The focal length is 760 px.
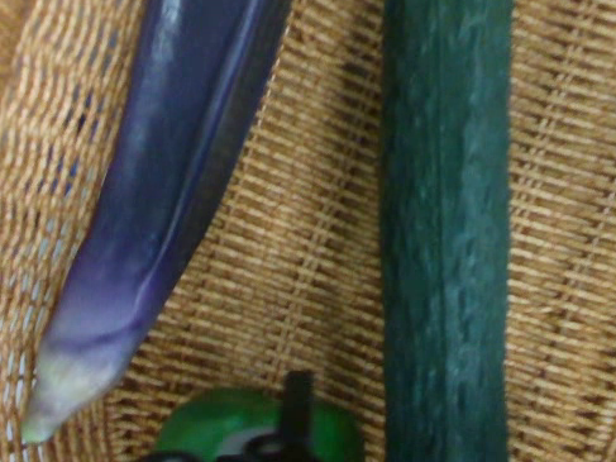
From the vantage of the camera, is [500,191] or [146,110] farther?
[146,110]

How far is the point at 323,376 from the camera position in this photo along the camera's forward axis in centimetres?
26.2

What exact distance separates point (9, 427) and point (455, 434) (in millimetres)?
152

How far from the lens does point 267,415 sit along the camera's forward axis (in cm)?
22.1

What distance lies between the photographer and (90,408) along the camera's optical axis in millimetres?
272

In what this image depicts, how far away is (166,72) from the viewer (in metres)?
0.238

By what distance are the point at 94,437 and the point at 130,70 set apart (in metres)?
0.128

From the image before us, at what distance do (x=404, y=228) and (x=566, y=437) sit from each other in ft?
0.326

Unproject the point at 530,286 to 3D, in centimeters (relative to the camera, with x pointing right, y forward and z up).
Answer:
(7.4, 25.1, -1.9)

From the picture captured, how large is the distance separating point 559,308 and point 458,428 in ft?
0.244

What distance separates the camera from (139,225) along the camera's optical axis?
0.801 ft

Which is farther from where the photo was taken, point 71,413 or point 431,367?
point 71,413

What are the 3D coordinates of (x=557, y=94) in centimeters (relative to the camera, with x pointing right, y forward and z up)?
(8.1, 24.9, 4.5)

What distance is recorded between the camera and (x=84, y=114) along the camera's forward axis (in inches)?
10.15

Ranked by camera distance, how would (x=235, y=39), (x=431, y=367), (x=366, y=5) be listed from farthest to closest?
(x=366, y=5), (x=235, y=39), (x=431, y=367)

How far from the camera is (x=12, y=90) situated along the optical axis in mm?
240

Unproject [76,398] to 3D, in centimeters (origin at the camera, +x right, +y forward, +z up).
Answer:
(-7.4, 24.9, -5.4)

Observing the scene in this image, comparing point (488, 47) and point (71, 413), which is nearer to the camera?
point (488, 47)

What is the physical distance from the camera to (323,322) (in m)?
0.263

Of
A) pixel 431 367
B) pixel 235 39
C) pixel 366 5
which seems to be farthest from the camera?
pixel 366 5

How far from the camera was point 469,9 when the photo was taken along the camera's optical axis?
0.659 ft

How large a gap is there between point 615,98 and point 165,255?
154mm

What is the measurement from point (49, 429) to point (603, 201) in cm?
19.4
